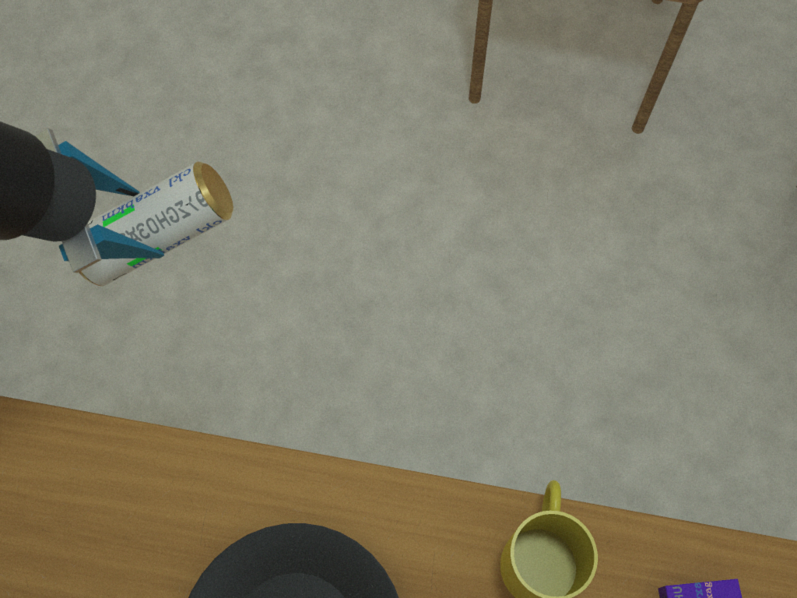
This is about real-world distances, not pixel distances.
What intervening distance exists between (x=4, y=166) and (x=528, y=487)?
1386 millimetres

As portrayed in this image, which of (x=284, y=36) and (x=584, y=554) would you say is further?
(x=284, y=36)

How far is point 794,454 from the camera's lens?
1765 mm

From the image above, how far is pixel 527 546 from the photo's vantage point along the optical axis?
0.91m

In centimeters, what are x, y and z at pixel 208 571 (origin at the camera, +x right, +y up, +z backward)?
(-18.8, -26.9, -88.6)

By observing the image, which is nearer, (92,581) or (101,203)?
(92,581)

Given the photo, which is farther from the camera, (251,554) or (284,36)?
(284,36)

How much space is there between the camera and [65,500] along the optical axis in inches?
36.70

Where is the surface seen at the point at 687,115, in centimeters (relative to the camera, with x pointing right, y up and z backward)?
(66.6, 42.2, -206.9)

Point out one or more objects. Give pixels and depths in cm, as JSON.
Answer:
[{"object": "can", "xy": [164, 217], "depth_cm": 71.8}]

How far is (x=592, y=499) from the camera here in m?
1.74

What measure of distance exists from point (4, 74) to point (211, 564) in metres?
1.66

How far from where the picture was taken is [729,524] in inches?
67.52

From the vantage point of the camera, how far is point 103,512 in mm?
927

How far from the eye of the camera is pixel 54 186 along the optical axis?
1.905 ft

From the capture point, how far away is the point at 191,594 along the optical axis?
87.7 cm

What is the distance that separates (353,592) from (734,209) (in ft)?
4.68
